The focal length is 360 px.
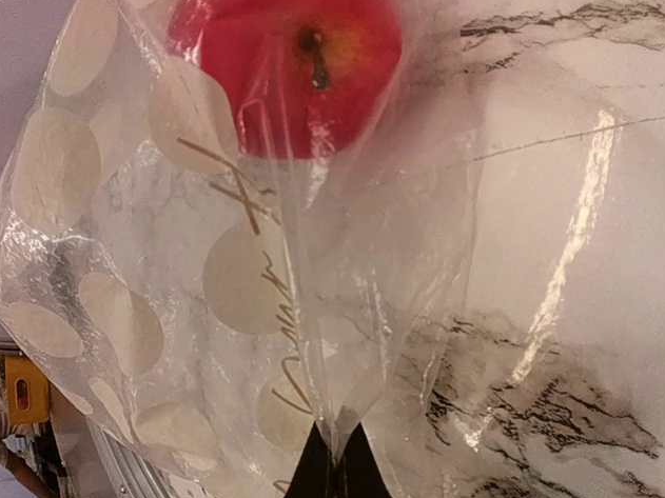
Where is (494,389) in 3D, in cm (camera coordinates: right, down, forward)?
(4.5, 3.9, 9.0)

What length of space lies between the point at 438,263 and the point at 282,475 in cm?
11.2

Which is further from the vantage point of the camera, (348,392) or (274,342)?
(274,342)

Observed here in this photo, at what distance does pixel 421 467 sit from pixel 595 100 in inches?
4.79

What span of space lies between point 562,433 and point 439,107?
0.105 m

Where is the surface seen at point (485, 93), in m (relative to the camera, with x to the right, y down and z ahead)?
(0.048, -0.049, 0.100)

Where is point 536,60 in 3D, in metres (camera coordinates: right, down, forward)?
(0.063, -0.057, 0.088)

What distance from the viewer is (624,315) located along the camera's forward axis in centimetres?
7.0

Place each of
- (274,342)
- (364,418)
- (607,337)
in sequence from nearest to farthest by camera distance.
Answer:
(607,337) < (364,418) < (274,342)

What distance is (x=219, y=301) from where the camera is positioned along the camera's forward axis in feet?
0.513

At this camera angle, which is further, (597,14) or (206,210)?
(206,210)

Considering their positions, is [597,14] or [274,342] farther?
[274,342]

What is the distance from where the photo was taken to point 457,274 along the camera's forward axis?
10.1cm

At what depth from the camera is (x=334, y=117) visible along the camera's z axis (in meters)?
0.132

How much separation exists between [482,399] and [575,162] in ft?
0.231

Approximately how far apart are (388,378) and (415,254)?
4.1 cm

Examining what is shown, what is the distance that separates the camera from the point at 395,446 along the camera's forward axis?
10.6cm

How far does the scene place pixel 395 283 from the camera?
113 mm

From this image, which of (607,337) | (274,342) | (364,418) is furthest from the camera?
(274,342)

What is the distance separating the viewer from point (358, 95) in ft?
0.423

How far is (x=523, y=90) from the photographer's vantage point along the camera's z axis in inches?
3.61

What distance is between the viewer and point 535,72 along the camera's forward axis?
8.9 centimetres
